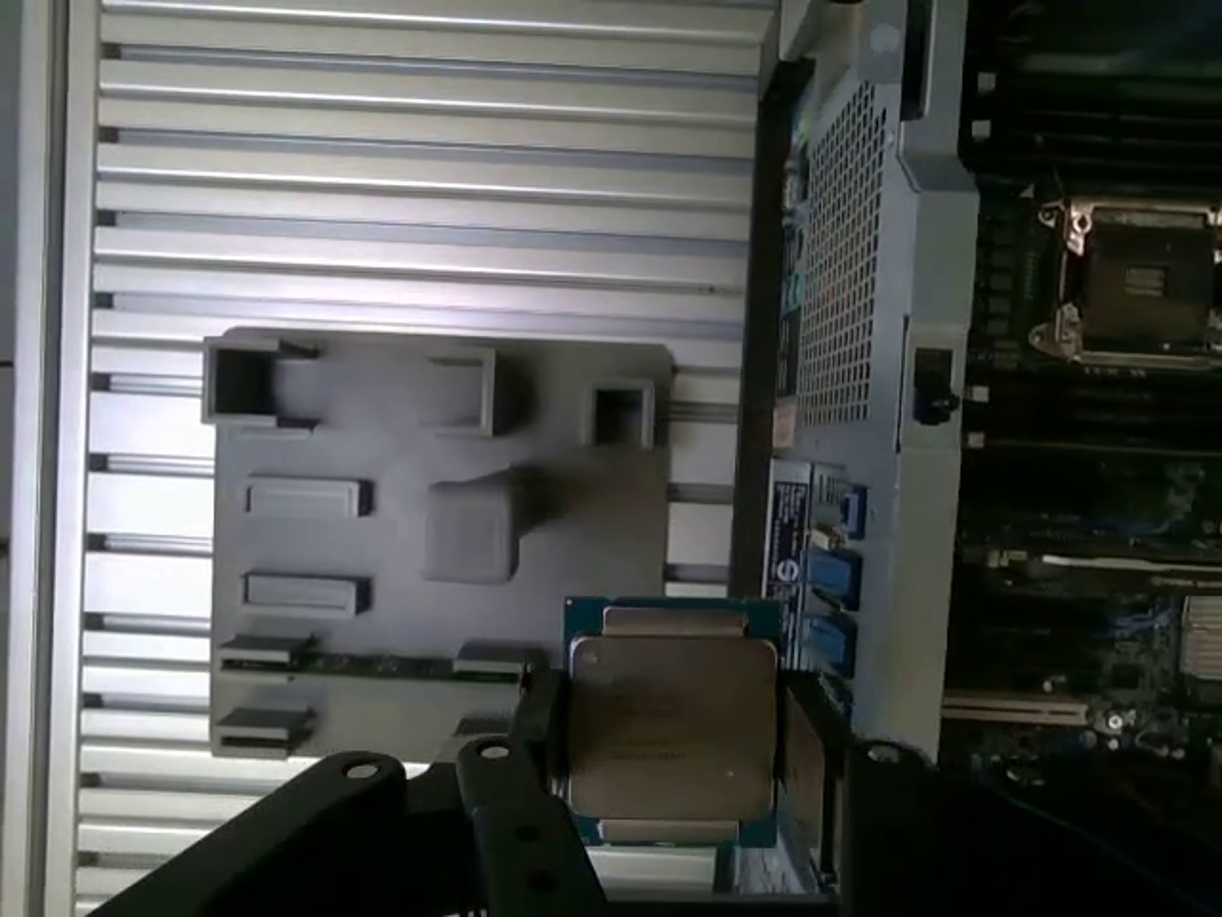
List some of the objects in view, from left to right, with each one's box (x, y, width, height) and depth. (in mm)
metal server chassis: [0, 0, 769, 915]; 364 mm
metal server chassis: [731, 0, 247, 757]; 211 mm
computer motherboard: [941, 0, 281, 842]; 348 mm

